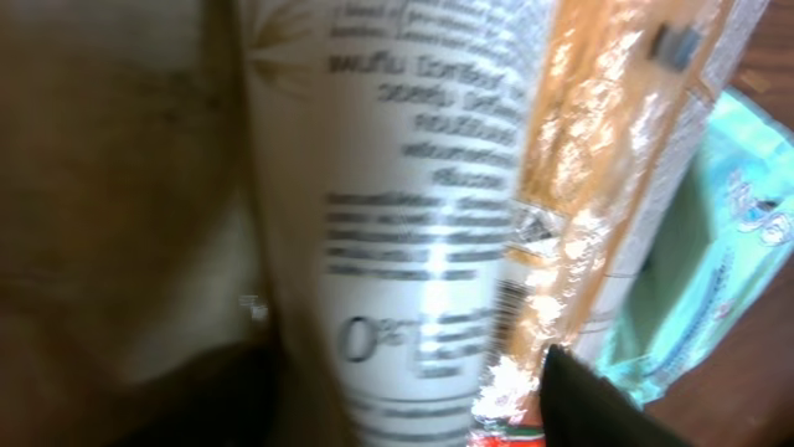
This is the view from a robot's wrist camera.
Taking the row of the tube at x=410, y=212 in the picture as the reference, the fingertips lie below it.
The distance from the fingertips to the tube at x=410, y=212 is 5.2 cm.
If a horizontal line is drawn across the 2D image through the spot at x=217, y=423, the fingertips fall above it.
